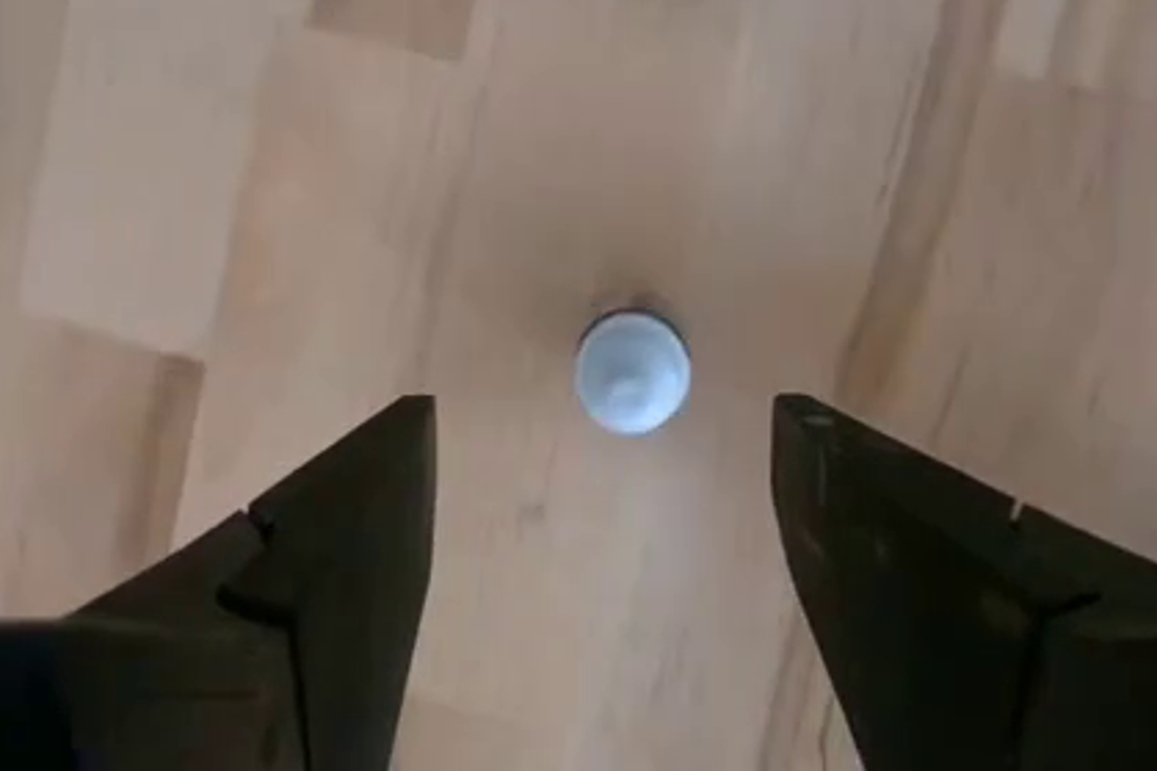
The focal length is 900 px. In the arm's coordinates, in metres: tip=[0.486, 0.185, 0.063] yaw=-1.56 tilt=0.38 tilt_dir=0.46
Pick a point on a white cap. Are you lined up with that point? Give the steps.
White cap: at (633, 360)
Spot straight below the gripper: (627, 399)
Gap right in the image ≈ 0.000 m
Gap up in the image ≈ 0.006 m
Image right, in the arm's axes = (cos(yaw), sin(yaw)) = (cos(-1.56), sin(-1.56)) = (0.011, -1.000)
Image up, in the arm's axes = (-sin(yaw), cos(yaw)) = (1.000, 0.011)
Move = gap right * image right + gap up * image up = 0.000 * (0.011, -1.000) + 0.006 * (1.000, 0.011) = (0.006, 0.000) m
Goal = tip + move = (0.486, 0.185) + (0.006, 0.000) = (0.492, 0.185) m
Distance to move = sqrt(0.006^2 + 0.000^2) = 0.006 m
Lined up (within 0.02 m)? 0.006 < 0.02, so yes
